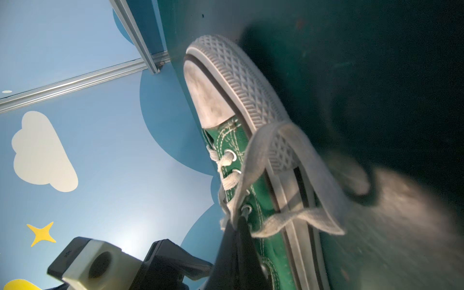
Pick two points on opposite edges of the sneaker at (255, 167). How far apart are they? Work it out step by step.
Actual span ≈ 17.3 cm
Edge pixels: (184, 58), (326, 274)
Span in pixels = √((326 − 184)² + (274 − 58)²) = 258 px
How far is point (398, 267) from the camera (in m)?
0.070
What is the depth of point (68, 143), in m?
0.642
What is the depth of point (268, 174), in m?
0.090
